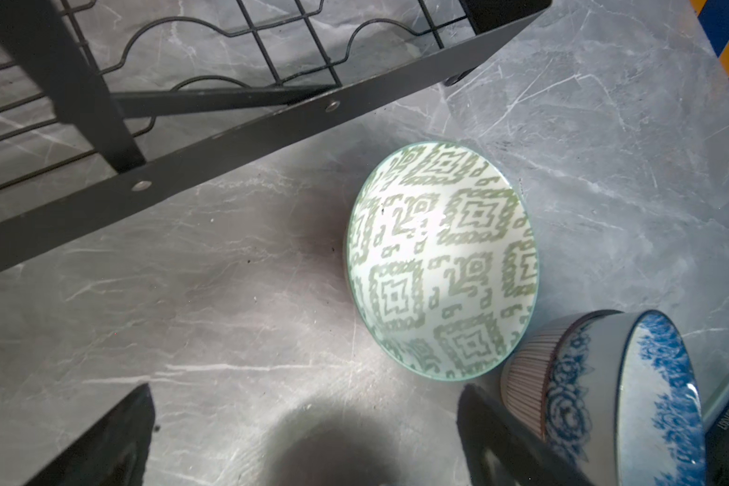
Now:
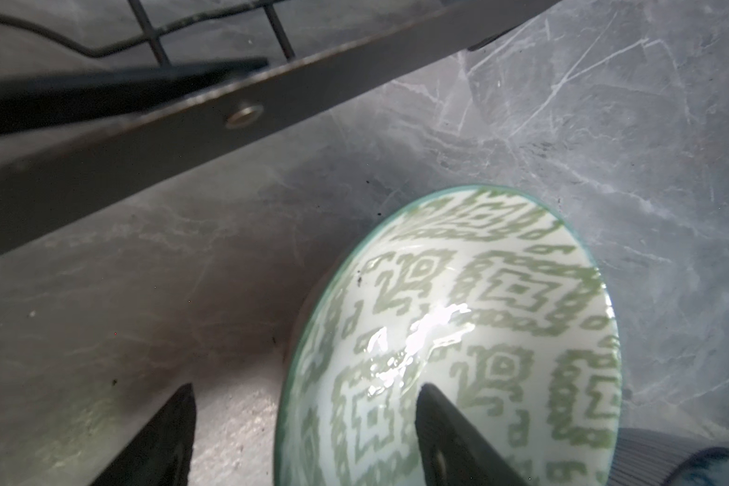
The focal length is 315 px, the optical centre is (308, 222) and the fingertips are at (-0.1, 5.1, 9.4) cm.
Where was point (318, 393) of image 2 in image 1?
[361, 271]
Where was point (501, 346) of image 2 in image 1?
[474, 254]
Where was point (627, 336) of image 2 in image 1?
[589, 281]
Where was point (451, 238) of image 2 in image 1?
[435, 184]
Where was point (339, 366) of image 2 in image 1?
[373, 262]
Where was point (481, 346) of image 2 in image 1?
[462, 257]
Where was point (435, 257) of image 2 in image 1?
[428, 199]
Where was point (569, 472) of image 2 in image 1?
[513, 311]
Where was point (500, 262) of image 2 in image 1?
[465, 197]
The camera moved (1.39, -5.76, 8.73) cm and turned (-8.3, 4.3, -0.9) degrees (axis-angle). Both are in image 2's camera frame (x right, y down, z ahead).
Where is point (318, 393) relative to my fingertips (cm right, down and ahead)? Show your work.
In image 1: (361, 271)
Lens distortion: small
With the camera's turn undone = (361, 271) rotated by (8.3, -4.3, 0.9) degrees = (336, 225)
Disparity in y = 225 − 393 = -168 px
Pixels from centre = 225 − 222 = 3 px
Depth = (focal length × move down − pixels from centre × move ahead) ÷ disparity = (315 × (-5.76) − 3 × 8.73) ÷ (-168) = (-1814.4 − 26.19) ÷ (-168) = -1840.59 ÷ (-168) = 11.0 cm
Right of the camera ≈ 0.4 cm
Down from the camera ≈ 5.6 cm
From the fingertips = (right, down, depth) − fingertips = (0.4, 5.6, 11.0) − (-0.1, 5.1, 9.4) = (0.5, 0.5, 1.6) cm
Is that point where the fingertips would close? maybe
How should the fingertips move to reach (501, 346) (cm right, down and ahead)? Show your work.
In image 1: (474, 254)
Lens distortion: small
With the camera's turn undone = (474, 254) rotated by (8.3, -4.3, 0.9) degrees = (444, 210)
Disparity in y = 210 − 346 = -136 px
Pixels from centre = 210 − 222 = -12 px
Depth = (focal length × move down − pixels from centre × move ahead) ÷ disparity = (315 × (-5.76) − (-12) × 8.73) ÷ (-136) = (-1814.4 − (-104.76)) ÷ (-136) = -1709.64 ÷ (-136) = 12.6 cm
Right of the camera ≈ 7.8 cm
Down from the camera ≈ 4.6 cm
From the fingertips = (right, down, depth) − fingertips = (7.8, 4.6, 12.6) − (-0.1, 5.1, 9.4) = (7.9, -0.5, 3.2) cm
Is that point where the fingertips would close? no
